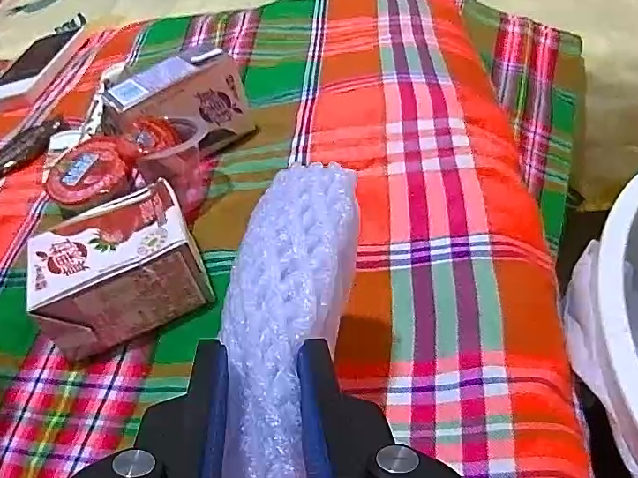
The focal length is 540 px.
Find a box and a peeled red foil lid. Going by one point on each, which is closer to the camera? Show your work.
Box: at (122, 269), depth ≈ 20.2 cm
Peeled red foil lid: at (92, 174), depth ≈ 25.2 cm
Comparison: 20.2 < 25.2
Closer to the camera: box
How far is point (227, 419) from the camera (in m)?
0.112
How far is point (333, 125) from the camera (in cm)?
29.2
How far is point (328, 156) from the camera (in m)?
0.276
